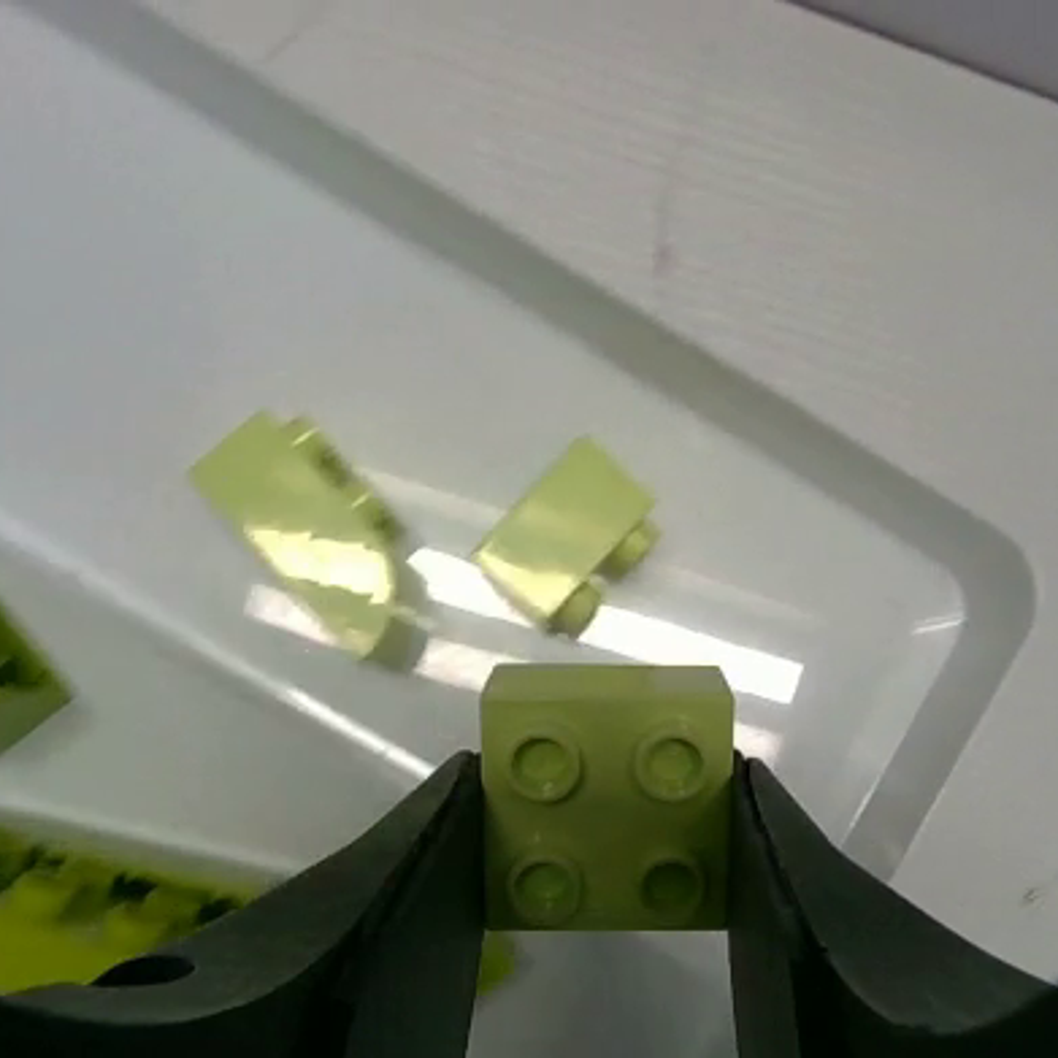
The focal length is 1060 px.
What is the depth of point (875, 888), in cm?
9.8
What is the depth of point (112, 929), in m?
0.172
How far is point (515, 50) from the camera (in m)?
0.233
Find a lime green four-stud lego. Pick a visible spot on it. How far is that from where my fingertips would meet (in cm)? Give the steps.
Where the fingertips would meet: at (610, 783), depth ≈ 14.9 cm
Lime green four-stud lego: at (607, 786), depth ≈ 13.3 cm
Forward = object depth - fingertip depth = 13.3 - 14.9 = -1.6 cm
Right of the fingertips ≈ 0.0 cm
Down from the fingertips ≈ -0.1 cm
Total distance = √(forward² + right² + down²) = √((-1.6)² + 0.0² + (-0.1)²) = 1.6 cm
